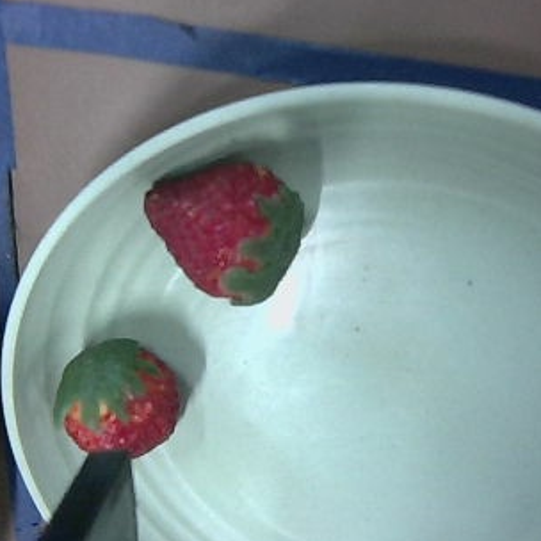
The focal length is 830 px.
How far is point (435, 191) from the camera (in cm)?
18.6
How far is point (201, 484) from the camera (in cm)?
24.5
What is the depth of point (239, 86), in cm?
19.3
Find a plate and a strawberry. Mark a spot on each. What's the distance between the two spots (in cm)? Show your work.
Plate: at (383, 497), depth ≈ 23.7 cm
Strawberry: at (228, 219), depth ≈ 17.7 cm
Gap across the image ≈ 8.5 cm
Depth gap = 23.7 - 17.7 = 6.0 cm
Distance = sqrt(gap across the image^2 + depth gap^2) = sqrt(8.5^2 + 6.0^2) = 10.4 cm
